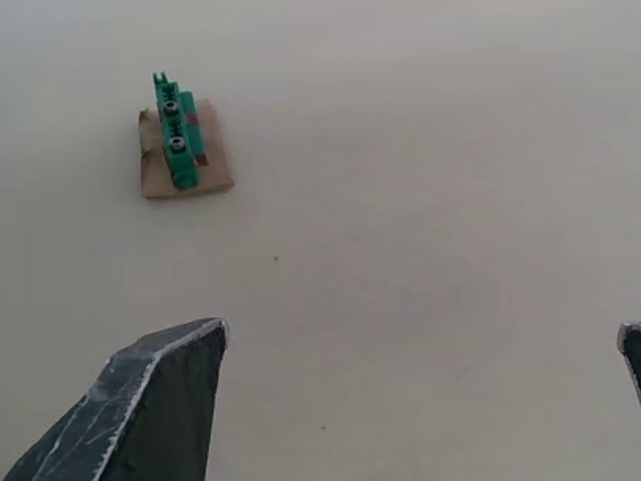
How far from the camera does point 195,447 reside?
8.7cm

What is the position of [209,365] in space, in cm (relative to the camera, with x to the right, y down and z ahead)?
(-1.7, 2.0, 9.8)

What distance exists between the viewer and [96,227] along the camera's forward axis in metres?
0.209

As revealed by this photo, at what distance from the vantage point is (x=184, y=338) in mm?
88

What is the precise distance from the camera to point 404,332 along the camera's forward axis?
178mm

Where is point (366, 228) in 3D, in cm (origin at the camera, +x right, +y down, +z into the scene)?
(1.6, -0.4, 20.5)

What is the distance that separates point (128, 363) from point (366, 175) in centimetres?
15.5

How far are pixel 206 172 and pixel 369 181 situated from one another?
57mm

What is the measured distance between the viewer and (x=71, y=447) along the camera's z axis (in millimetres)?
65

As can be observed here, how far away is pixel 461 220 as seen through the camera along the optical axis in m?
0.206

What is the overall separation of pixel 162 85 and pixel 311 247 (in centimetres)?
8.4

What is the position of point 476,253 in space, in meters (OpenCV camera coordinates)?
(0.051, 0.004, 0.197)

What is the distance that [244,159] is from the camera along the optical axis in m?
0.229

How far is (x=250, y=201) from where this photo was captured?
215 millimetres

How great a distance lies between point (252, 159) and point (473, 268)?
0.294 feet

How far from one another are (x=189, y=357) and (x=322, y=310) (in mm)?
99

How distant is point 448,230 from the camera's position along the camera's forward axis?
204 mm

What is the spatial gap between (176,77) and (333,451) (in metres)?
0.174
